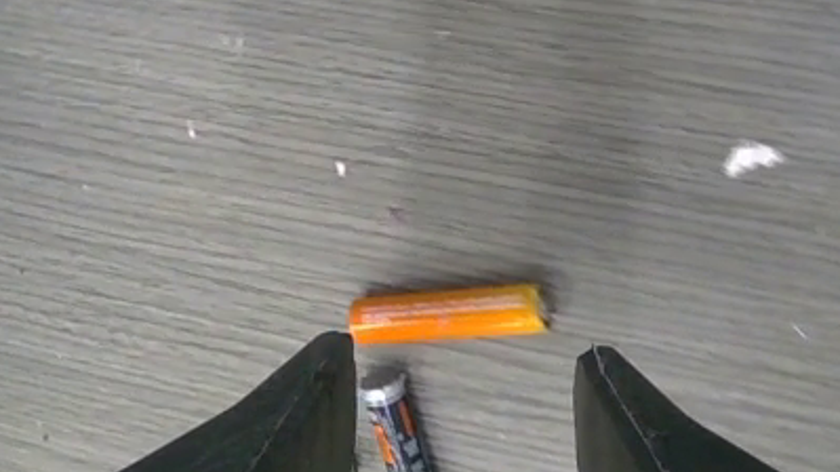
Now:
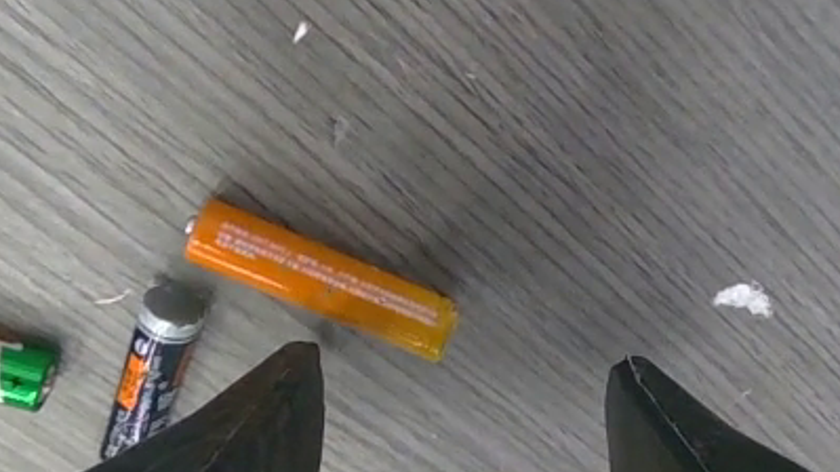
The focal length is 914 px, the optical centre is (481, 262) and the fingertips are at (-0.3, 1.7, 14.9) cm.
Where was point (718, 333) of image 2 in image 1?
[753, 197]
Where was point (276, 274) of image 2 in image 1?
[407, 324]
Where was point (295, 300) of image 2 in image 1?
[433, 336]
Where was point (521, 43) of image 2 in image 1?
[457, 90]
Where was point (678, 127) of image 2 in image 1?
[594, 71]
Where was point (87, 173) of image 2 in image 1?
[296, 323]
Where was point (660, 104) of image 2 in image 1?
[567, 66]
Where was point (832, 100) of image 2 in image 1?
out of view
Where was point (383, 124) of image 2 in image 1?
[422, 193]
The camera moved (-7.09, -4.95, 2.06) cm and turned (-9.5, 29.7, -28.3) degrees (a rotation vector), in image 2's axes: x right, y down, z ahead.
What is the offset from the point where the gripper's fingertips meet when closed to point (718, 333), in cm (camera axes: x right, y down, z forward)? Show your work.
Same point in image 1: (753, 197)
Lens distortion: small
Corrected for the turn = (753, 197) rotated by (9.5, -29.7, 28.3) degrees = (323, 68)
Disparity in x = 323 − 718 = -395 px
Pixels from centre = 323 − 481 = -158 px
Depth = (focal length × move right − pixels from centre × move ahead) ÷ disparity = (914 × (-7.09) − (-158) × 2.06) ÷ (-395) = (-6480.26 − (-325.48)) ÷ (-395) = -6154.78 ÷ (-395) = 15.6 cm
Right of the camera = (x − centre x) × depth ÷ focal length = (718 − 481) × 15.6 ÷ 914 = 4.0 cm
Down from the camera = (y − centre y) × depth ÷ focal length = (333 − 262) × 15.6 ÷ 914 = 1.2 cm
From the fingertips = (right, down, depth) − fingertips = (4.0, 1.2, 15.6) − (-0.3, 1.7, 14.9) = (4.3, -0.5, 0.7) cm
Between the fingers? maybe
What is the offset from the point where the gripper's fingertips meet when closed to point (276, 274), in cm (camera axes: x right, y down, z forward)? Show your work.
Same point in image 1: (407, 324)
Lens distortion: small
Corrected for the turn = (407, 324) rotated by (9.5, -29.7, 28.3) degrees = (-109, -15)
Disparity in x = -109 − 276 = -385 px
Pixels from centre = -109 − 481 = -590 px
Depth = (focal length × move right − pixels from centre × move ahead) ÷ disparity = (914 × (-7.09) − (-590) × 2.06) ÷ (-385) = (-6480.26 − (-1215.4)) ÷ (-385) = -5264.86 ÷ (-385) = 13.7 cm
Right of the camera = (x − centre x) × depth ÷ focal length = (276 − 481) × 13.7 ÷ 914 = -3.1 cm
Down from the camera = (y − centre y) × depth ÷ focal length = (274 − 262) × 13.7 ÷ 914 = 0.2 cm
From the fingertips = (right, down, depth) − fingertips = (-3.1, 0.2, 13.7) − (-0.3, 1.7, 14.9) = (-2.8, -1.5, -1.2) cm
Between the fingers? no
